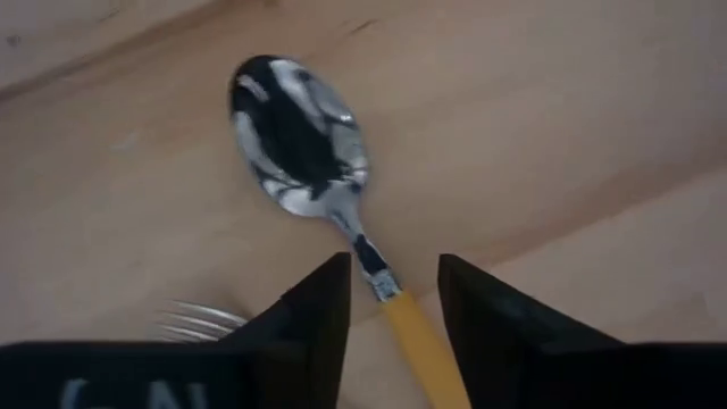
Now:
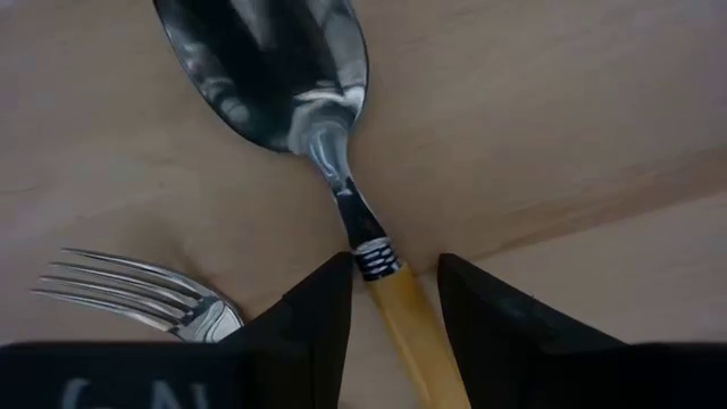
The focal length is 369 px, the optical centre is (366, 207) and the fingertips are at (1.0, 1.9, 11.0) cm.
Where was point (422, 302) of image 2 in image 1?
[423, 318]
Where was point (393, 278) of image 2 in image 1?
[398, 299]
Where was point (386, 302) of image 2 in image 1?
[394, 320]
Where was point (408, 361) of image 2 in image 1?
[414, 369]
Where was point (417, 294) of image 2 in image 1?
[419, 311]
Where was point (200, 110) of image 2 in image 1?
[253, 197]
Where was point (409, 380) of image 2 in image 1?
[419, 385]
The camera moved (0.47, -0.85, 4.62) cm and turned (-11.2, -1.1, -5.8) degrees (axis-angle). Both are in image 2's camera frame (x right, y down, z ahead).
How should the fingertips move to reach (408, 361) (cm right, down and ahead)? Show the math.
Match in image 1: (414, 369)
Lens distortion: small
With the camera's turn undone = (414, 369) rotated by (11.2, 1.1, 5.8) degrees = (406, 293)
Parallax in y = 293 − 361 = -68 px
Pixels from centre = 293 − 207 = 86 px
Depth = (focal length × move down − pixels from centre × move ahead) / parallax = (369 × (-0.85) − 86 × 4.62) / (-68) = (-313.65 − 397.32) / (-68) = -710.97 / (-68) = 10.5 cm
Right of the camera = (x − centre x) × depth / focal length = (408 − 366) × 10.5 / 369 = 1.2 cm
Down from the camera = (y − centre y) × depth / focal length = (361 − 207) × 10.5 / 369 = 4.4 cm
Offset = (right, down, depth) − fingertips = (1.2, 4.4, 10.5) − (1.0, 1.9, 11.0) = (0.2, 2.5, -0.5) cm
Would closing now pinch that exact spot? no
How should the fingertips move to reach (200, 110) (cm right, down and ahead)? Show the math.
Match in image 1: (253, 197)
Lens distortion: small
With the camera's turn undone = (253, 197) rotated by (11.2, 1.1, 5.8) degrees = (263, 112)
Parallax in x = 263 − 200 = 63 px
Pixels from centre = 263 − 366 = -103 px
Depth = (focal length × move right − pixels from centre × move ahead) / parallax = (369 × 0.47 − (-103) × 4.62) / 63 = (173.43 − (-475.86)) / 63 = 649.29 / 63 = 10.3 cm
Right of the camera = (x − centre x) × depth / focal length = (200 − 366) × 10.3 / 369 = -4.6 cm
Down from the camera = (y − centre y) × depth / focal length = (110 − 207) × 10.3 / 369 = -2.7 cm
Offset = (right, down, depth) − fingertips = (-4.6, -2.7, 10.3) − (1.0, 1.9, 11.0) = (-5.6, -4.6, -0.7) cm
Would closing now pinch that exact spot? no
